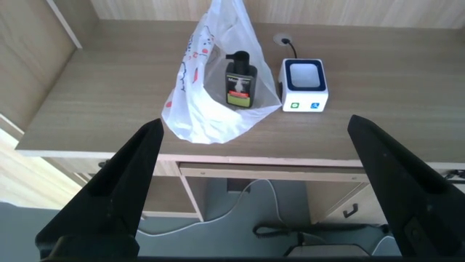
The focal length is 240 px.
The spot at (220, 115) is 10 cm above the counter.
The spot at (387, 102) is 0 cm above the counter.
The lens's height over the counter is 43 cm.
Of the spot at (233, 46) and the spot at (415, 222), the spot at (233, 46) is lower.
